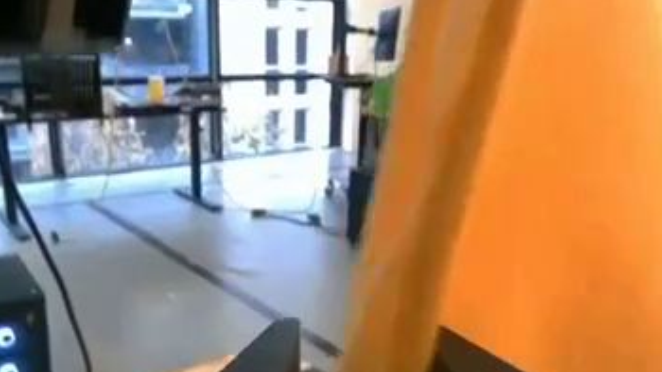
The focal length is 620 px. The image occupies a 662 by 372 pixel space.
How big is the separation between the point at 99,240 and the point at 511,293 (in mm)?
4022

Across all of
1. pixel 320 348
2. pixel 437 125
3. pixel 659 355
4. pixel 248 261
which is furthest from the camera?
pixel 248 261

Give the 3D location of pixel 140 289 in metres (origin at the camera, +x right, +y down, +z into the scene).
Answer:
(-0.980, 0.537, 3.091)

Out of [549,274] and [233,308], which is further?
[233,308]

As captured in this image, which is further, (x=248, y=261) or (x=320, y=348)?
(x=248, y=261)

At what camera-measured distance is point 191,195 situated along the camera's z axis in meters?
4.89

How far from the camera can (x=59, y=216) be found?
169.60 inches

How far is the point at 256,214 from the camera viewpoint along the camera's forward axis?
454.3 centimetres

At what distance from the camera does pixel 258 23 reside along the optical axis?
4815 millimetres

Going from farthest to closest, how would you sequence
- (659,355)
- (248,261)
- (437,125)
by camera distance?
1. (248,261)
2. (659,355)
3. (437,125)

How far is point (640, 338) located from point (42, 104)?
412.3 centimetres

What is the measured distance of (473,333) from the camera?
0.347 ft

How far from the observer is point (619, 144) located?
11.2 cm

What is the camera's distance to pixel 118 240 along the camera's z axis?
3839 millimetres

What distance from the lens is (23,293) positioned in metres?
1.82

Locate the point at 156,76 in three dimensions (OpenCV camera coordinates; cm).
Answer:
(-126.9, -78.4, 448.2)

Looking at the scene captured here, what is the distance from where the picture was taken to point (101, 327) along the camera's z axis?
8.664ft

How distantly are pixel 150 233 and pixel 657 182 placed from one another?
162.83 inches

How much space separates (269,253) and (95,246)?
3.576 feet

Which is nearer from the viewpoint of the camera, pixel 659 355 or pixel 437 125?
pixel 437 125

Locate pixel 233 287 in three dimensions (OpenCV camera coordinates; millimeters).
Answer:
(-512, 537, 3166)

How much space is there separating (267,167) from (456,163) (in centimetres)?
490.4

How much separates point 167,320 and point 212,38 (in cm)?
257.1
